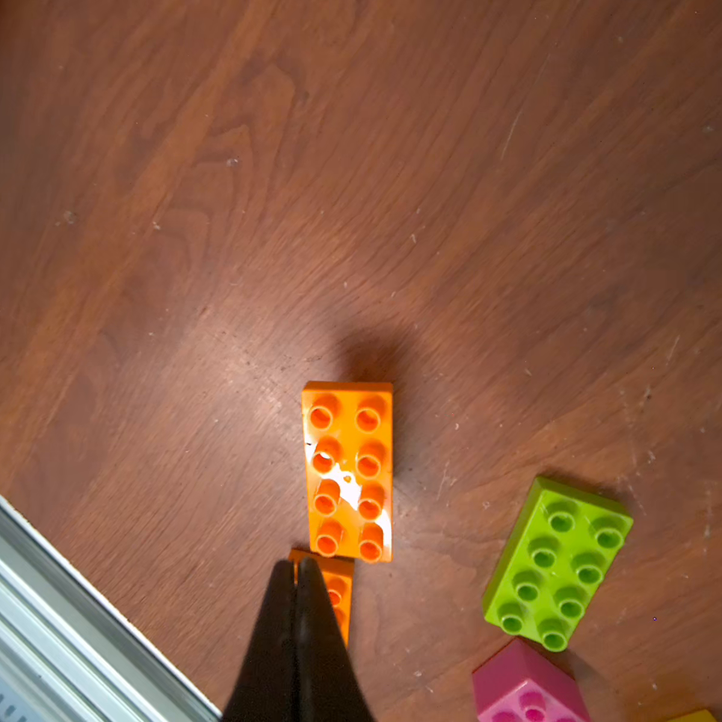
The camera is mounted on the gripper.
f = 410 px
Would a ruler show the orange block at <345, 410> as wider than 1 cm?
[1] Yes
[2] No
1
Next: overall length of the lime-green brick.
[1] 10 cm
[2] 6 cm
2
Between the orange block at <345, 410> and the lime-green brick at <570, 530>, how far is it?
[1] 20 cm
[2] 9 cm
2
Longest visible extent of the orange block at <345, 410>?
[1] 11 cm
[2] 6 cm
2
